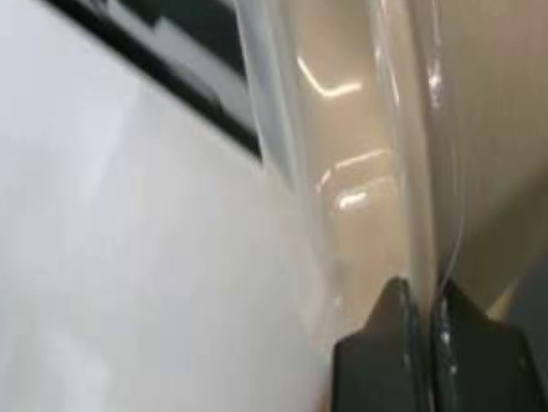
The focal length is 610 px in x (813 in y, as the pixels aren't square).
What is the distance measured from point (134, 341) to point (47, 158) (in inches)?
4.81

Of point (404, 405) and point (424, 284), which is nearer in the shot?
point (404, 405)

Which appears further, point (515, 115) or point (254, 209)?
point (254, 209)

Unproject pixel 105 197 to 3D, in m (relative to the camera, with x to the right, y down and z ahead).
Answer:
(-0.128, -0.004, 0.494)

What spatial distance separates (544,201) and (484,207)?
0.076 ft

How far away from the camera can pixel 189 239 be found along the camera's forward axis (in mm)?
485

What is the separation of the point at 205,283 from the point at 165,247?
0.037m

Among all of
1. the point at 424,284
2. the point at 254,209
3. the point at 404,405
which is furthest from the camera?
the point at 254,209

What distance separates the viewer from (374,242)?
0.179 metres

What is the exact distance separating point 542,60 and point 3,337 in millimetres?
447

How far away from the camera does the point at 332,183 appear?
182 mm

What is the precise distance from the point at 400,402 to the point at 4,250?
44.0cm

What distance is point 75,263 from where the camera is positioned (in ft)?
1.609

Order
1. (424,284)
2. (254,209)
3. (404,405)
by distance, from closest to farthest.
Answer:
(404,405), (424,284), (254,209)

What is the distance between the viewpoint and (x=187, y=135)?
500mm

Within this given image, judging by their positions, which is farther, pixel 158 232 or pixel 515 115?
pixel 158 232

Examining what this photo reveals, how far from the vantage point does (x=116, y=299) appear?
0.487 metres

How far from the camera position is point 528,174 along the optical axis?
5.47 inches

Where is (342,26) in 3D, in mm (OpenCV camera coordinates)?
(21, -40, 183)

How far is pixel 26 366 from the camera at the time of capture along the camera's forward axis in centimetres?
48.4

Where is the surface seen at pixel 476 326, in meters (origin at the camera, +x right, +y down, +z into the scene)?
(0.042, 0.019, 0.120)

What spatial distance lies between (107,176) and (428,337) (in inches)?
15.83

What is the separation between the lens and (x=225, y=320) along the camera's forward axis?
47.8 cm
